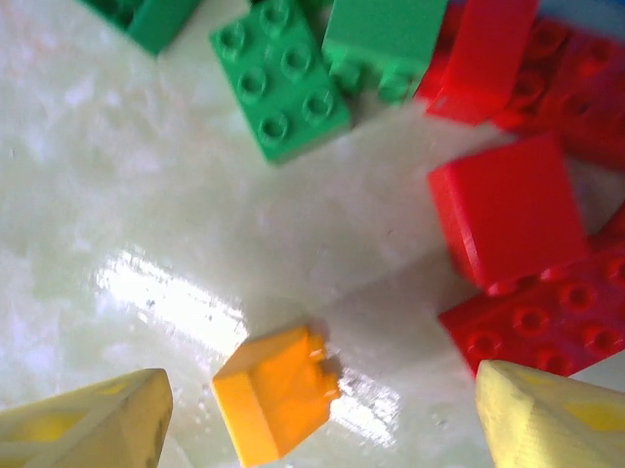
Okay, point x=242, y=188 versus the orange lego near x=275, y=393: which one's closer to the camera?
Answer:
orange lego near x=275, y=393
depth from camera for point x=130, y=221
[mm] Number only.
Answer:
154
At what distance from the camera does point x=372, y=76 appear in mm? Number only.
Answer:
124
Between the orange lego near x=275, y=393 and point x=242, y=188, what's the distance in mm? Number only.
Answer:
76
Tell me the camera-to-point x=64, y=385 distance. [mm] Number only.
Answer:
161
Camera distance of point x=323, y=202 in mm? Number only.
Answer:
146
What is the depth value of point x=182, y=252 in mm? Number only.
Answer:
152
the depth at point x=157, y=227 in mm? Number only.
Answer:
153
